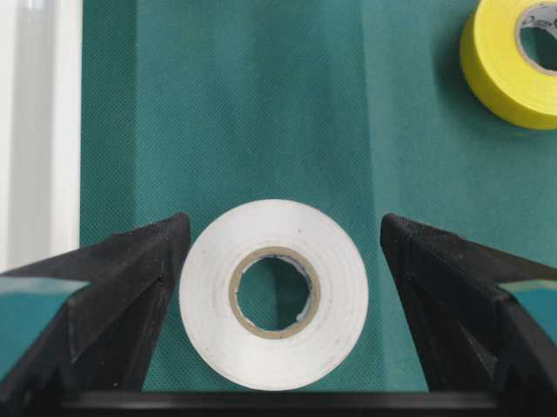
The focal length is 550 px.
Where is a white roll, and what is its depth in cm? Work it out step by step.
Location: (258, 358)
Endpoints: (179, 295), (367, 295)
Size in pixels = 367 - 179 = 188 px
Actual size ~ 7.5 cm
Distance = focal length * actual size / size in pixels = 550 * 7.5 / 188 = 21.9 cm
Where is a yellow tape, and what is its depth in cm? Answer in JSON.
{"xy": [517, 89], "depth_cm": 24.3}
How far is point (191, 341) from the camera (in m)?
0.215
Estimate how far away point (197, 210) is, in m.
0.243
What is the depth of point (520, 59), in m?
0.246
